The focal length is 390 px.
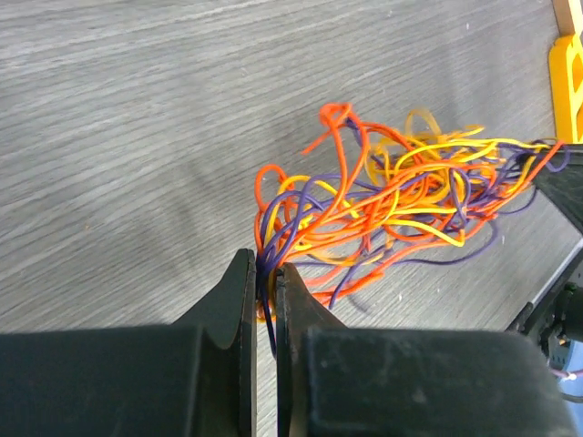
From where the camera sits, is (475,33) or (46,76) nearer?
(46,76)

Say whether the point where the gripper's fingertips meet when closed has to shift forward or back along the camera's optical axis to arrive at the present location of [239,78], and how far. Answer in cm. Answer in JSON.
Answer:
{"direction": "forward", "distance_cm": 3.8}

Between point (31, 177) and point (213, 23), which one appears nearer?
point (31, 177)

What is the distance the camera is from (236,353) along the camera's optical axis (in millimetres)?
65

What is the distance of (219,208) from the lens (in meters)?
0.187

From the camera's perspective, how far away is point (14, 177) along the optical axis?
0.440ft

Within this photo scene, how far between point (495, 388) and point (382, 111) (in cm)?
23.9

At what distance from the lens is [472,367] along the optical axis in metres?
0.033

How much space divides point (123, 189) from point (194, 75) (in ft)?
0.196

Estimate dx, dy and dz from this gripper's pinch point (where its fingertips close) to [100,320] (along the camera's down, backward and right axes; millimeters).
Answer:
(23, -8, -69)

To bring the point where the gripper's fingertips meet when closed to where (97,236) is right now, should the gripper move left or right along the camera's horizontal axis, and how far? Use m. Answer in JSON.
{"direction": "left", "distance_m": 0.068}

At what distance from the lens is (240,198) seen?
0.635ft

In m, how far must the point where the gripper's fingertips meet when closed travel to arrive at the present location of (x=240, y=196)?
0.056

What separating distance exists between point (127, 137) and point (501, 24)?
330 millimetres

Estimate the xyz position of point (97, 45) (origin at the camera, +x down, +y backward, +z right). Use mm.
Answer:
(-66, -147, -75)

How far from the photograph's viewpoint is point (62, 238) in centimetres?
14.6

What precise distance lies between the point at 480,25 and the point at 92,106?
0.995 feet

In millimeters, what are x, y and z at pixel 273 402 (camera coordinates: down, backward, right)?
(104, -221, -10)

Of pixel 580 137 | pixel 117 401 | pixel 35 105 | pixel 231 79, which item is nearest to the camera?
pixel 117 401

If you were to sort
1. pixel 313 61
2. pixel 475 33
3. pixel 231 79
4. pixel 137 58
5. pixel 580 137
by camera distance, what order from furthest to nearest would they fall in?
pixel 580 137, pixel 475 33, pixel 313 61, pixel 231 79, pixel 137 58

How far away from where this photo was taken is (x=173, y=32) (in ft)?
0.539

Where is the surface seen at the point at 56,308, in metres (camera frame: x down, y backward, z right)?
(0.034, -0.146, -0.091)

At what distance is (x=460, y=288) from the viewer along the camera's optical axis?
0.339 meters

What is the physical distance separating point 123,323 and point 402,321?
200 millimetres

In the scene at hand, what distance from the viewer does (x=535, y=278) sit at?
0.439 meters

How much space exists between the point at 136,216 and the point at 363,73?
158 mm
